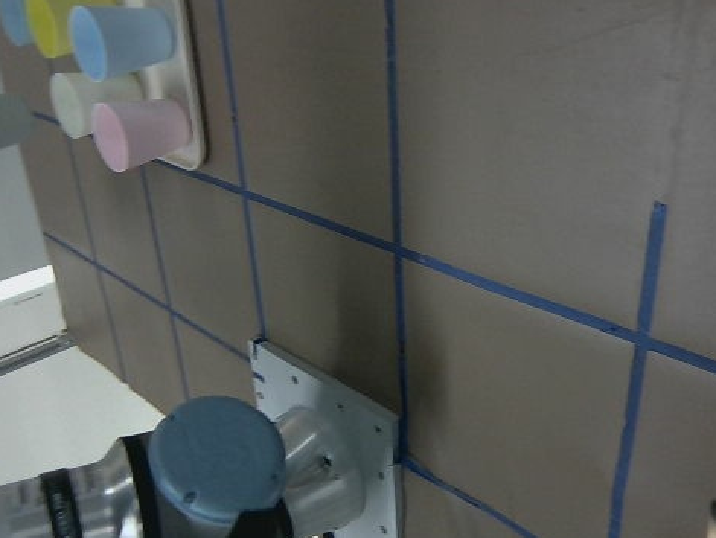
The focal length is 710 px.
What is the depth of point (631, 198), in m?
0.462
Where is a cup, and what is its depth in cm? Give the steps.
Location: (119, 40)
Endpoints: (122, 8), (122, 73)
Apparent size = 73 − 8 = 65 px
Physical size ≈ 6.7 cm
Distance from the camera = focal length × physical size ÷ apparent size = 710 × 6.7 ÷ 65 = 73.2 cm
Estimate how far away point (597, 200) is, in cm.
48.0
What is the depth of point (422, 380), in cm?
68.3
